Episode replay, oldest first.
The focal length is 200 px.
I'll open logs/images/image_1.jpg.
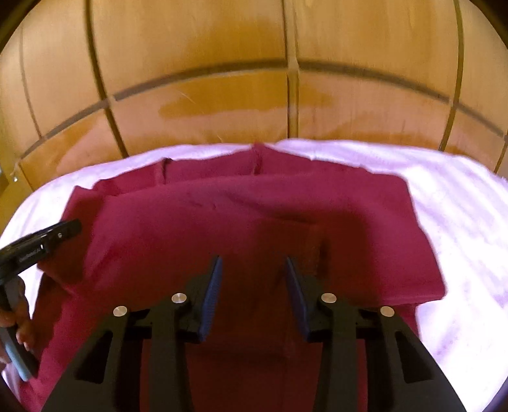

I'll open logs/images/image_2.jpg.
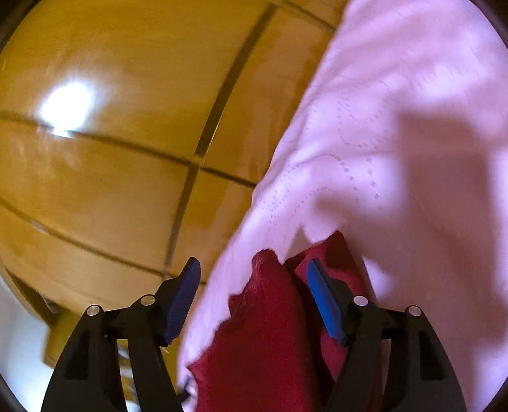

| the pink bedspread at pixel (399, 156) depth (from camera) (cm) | 11.2 |
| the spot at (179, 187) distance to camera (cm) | 42.5 |
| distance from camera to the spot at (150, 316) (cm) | 6.2 |
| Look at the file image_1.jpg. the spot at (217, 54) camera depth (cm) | 25.5 |
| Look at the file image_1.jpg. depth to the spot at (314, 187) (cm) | 18.3 |
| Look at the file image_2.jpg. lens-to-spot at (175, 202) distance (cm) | 44.5 |
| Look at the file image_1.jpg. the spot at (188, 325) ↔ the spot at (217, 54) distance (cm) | 35.4 |
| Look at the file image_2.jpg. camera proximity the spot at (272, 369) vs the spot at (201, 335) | spot at (272, 369) |
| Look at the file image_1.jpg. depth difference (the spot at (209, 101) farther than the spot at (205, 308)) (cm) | 24.3 |
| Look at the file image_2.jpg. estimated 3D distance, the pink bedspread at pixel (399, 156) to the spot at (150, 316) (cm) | 17.3 |
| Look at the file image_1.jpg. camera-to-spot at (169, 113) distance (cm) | 33.3 |
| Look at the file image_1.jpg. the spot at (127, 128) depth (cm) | 34.9 |
